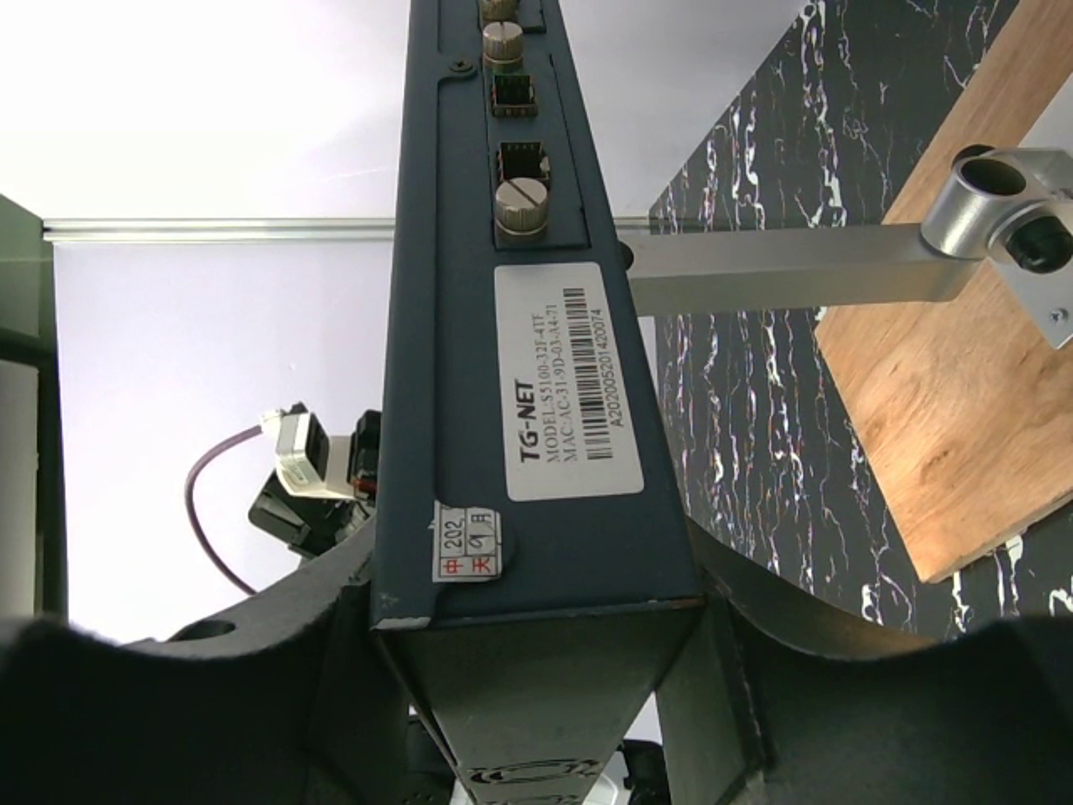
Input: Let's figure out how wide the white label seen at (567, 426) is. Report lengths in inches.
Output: 0.8 in
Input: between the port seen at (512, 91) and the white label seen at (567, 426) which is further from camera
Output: the port
